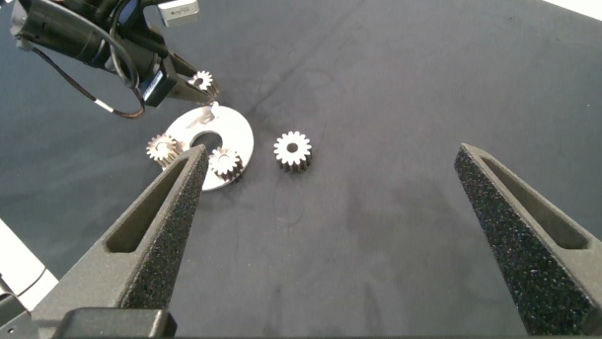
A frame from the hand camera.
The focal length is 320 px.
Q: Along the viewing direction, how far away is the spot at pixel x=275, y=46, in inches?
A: 21.8 inches
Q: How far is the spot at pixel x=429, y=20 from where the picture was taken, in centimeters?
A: 55.2 centimeters
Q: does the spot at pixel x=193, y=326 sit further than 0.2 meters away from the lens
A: yes
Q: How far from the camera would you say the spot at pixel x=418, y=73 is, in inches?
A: 19.9 inches
